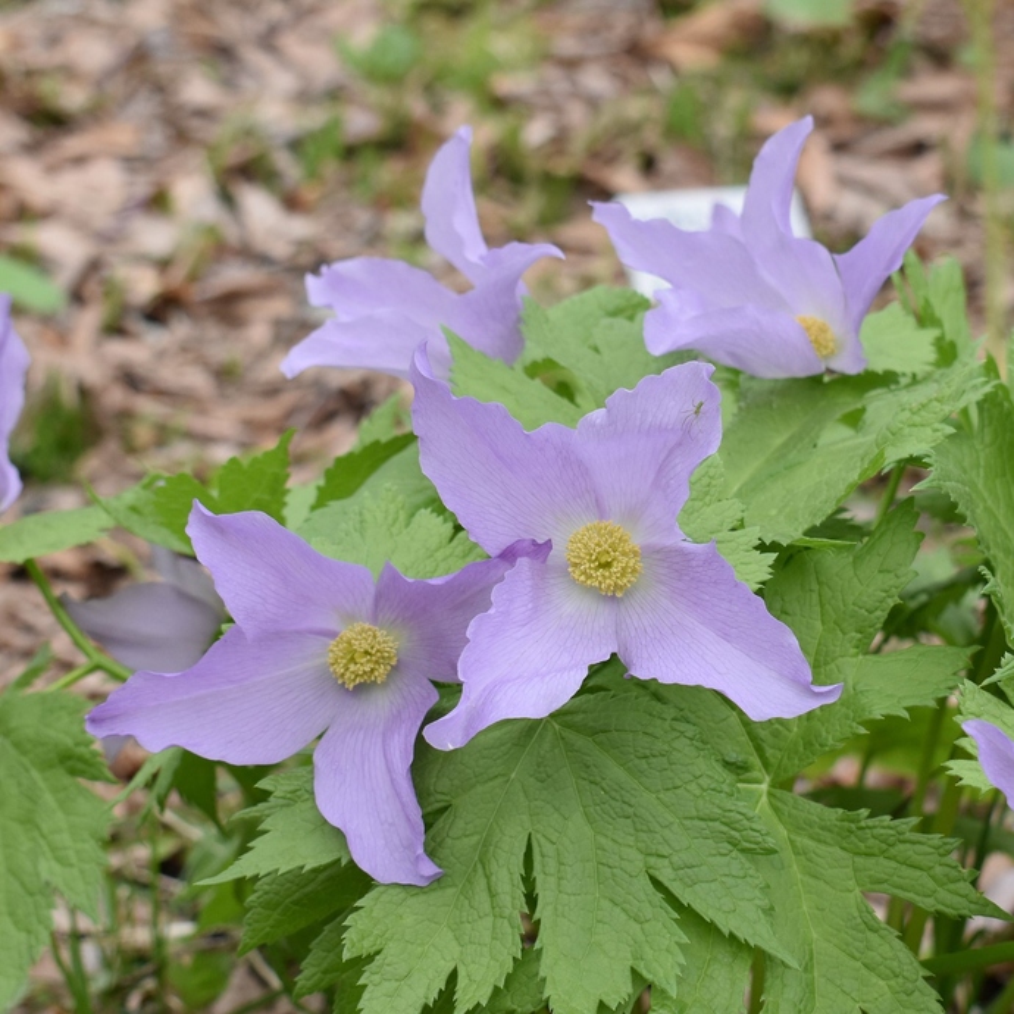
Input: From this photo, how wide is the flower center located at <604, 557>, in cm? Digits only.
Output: 1.3
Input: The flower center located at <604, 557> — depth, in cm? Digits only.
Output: 32.1
